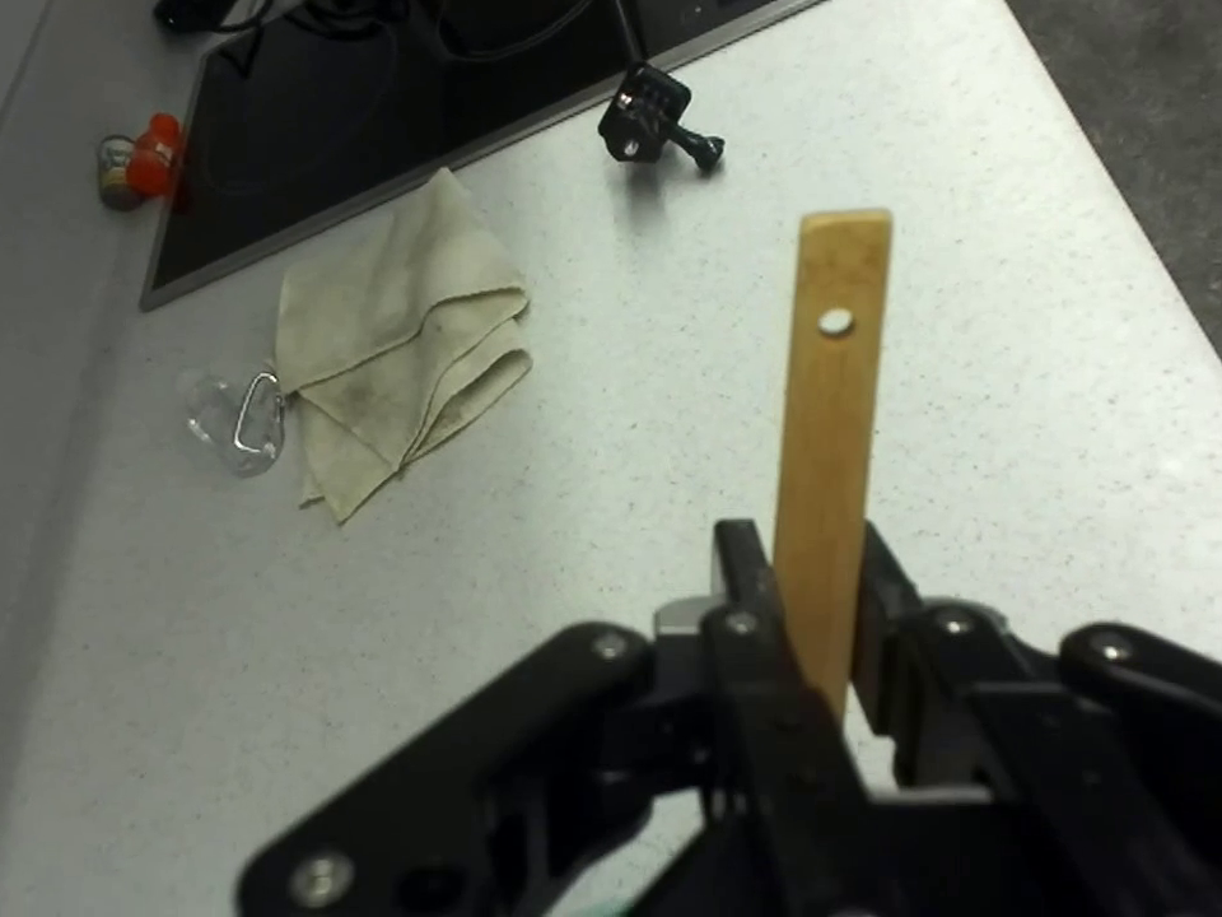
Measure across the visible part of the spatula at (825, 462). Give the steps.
True span ≈ 1.3 cm
Endpoints: (780, 459), (869, 466)
Span in pixels = sqrt((869 - 780)^2 + (466 - 459)^2) = 89 px
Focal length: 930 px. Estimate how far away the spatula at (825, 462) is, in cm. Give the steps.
Depth = focal length * true span / span in pixels = 930 * 1.3 / 89 = 13.6 cm
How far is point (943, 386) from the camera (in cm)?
36.4
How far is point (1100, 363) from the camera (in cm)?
34.3
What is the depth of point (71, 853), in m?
0.438
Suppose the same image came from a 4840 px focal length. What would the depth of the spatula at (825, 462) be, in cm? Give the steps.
Depth = focal length * true span / span in pixels = 4840 * 1.3 / 89 = 70.7 cm
